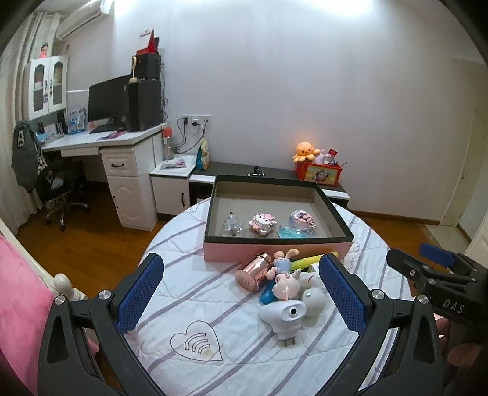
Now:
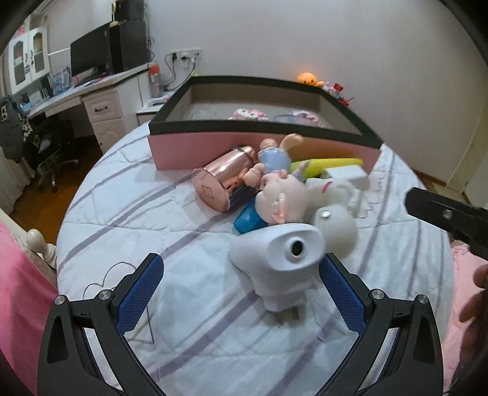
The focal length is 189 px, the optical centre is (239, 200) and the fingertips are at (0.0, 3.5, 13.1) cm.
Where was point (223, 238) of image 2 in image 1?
[254, 306]
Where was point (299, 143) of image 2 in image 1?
[297, 254]
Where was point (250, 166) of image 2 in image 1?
[269, 267]
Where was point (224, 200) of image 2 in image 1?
[254, 285]
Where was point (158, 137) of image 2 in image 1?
[210, 244]
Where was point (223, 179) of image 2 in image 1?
[254, 275]
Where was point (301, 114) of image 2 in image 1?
[300, 213]
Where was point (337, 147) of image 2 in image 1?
[320, 247]
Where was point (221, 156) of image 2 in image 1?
[252, 261]
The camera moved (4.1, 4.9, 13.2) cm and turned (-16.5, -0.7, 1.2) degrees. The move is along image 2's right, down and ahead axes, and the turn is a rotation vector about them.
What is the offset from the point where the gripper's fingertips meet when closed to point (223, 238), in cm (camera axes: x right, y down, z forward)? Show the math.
Match in image 1: (254, 306)
Lens distortion: too large to triangulate
Depth by eye ≈ 14.7 cm
Right of the camera ≈ -1.3 cm
Down from the camera ≈ 3.1 cm
Offset = (right, down, depth) − fingertips = (-1.3, 3.1, 14.7) − (0.0, 3.5, 13.1) = (-1.3, -0.4, 1.6) cm
Between the fingers? no
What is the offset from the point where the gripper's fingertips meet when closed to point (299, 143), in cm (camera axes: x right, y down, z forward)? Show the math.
Match in image 1: (297, 254)
Lens distortion: too large to triangulate
Depth by eye ≈ 15.0 cm
Right of the camera ≈ 5.1 cm
Down from the camera ≈ -4.9 cm
Offset = (right, down, depth) − fingertips = (5.1, -4.9, 15.0) − (0.0, 3.5, 13.1) = (5.1, -8.4, 1.9) cm
Between the fingers? no
